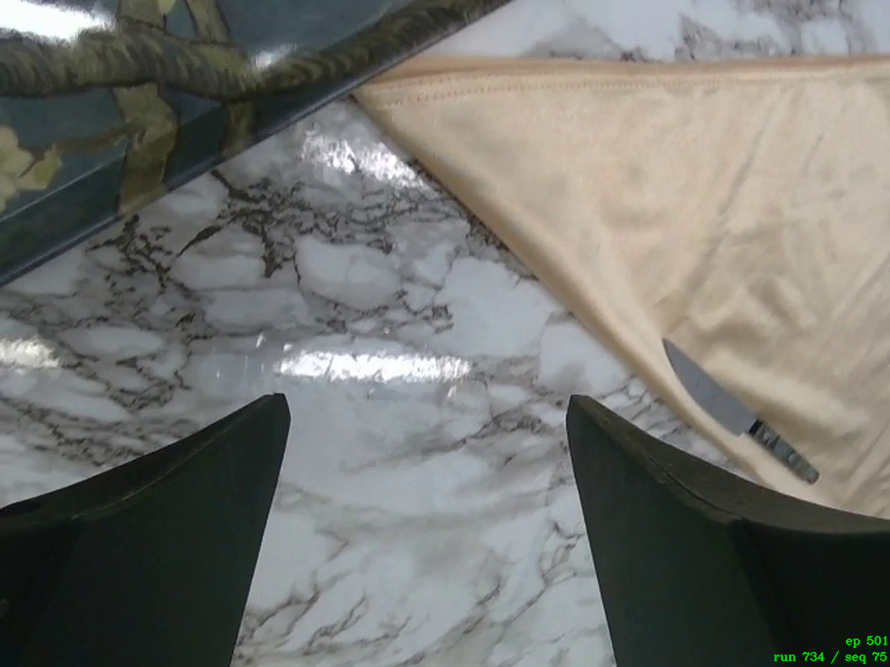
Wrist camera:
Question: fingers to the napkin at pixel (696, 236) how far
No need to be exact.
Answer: 191 mm, roughly.

